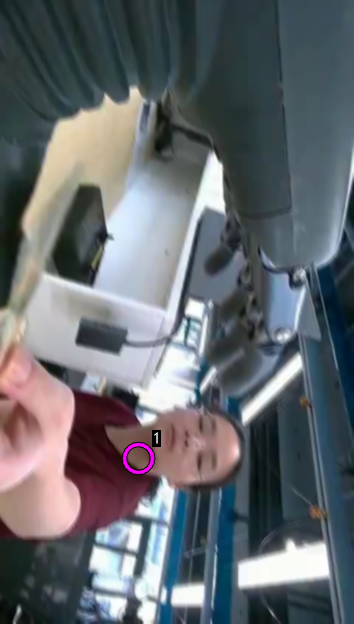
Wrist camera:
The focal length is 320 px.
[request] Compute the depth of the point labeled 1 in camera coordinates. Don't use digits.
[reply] seventy-three centimetres
